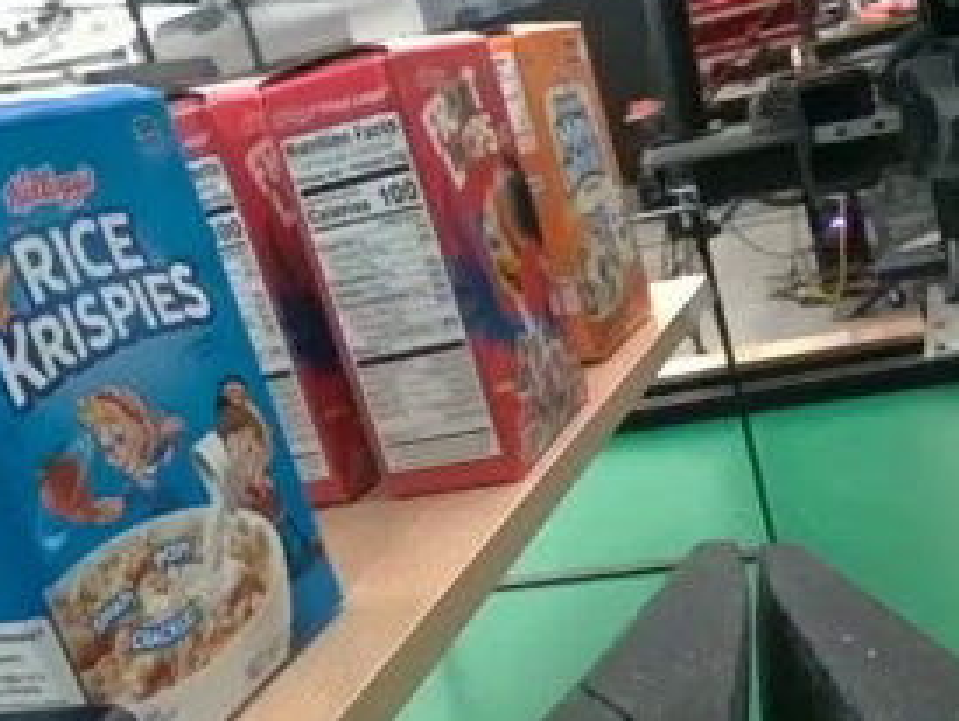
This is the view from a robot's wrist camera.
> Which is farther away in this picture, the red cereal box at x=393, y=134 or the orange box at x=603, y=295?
The orange box
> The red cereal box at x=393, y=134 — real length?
Approximately 4.7 in
